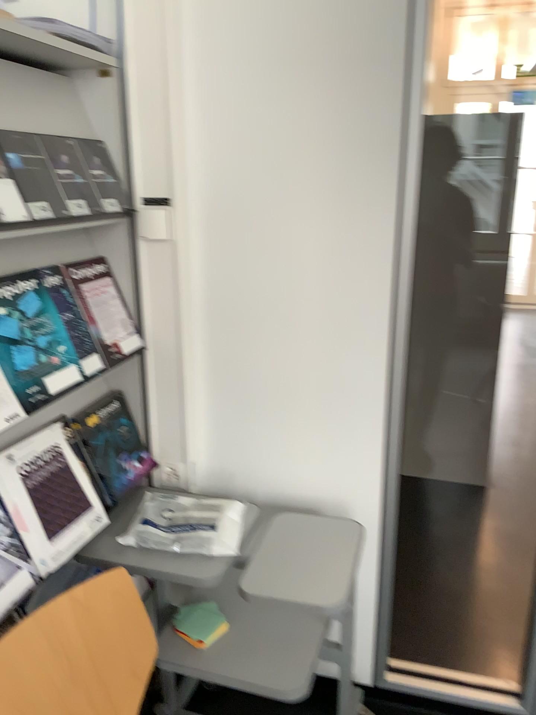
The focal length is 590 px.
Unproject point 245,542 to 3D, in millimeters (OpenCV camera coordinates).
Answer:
(-53, 484, 1493)

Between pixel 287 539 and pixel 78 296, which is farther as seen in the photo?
pixel 287 539

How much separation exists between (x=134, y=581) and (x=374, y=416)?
0.85 metres

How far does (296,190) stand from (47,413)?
0.81 metres

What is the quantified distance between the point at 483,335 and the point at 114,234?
2104 millimetres

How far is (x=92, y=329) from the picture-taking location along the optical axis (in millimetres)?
1425

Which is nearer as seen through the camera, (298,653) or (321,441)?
(298,653)

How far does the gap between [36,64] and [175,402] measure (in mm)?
927

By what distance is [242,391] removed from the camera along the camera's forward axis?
1.72 m

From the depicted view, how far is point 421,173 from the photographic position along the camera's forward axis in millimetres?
1928

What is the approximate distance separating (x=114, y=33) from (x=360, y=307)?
0.95m

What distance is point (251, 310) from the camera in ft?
5.39

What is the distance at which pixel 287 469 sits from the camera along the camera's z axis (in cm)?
174

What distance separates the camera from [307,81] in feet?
4.72

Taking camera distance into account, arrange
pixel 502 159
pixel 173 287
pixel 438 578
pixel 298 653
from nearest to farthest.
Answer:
pixel 298 653 < pixel 173 287 < pixel 438 578 < pixel 502 159

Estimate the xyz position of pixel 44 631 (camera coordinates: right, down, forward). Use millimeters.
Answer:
(-418, 530, 1115)

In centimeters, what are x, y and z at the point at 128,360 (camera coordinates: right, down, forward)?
(-39, 3, 168)

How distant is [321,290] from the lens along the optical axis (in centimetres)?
157

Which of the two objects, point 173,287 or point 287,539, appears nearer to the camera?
point 287,539

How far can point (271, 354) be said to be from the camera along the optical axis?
5.44ft

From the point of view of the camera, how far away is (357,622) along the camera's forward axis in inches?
69.2

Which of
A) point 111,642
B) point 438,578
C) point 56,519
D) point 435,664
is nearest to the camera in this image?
point 111,642

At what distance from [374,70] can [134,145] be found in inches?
24.3
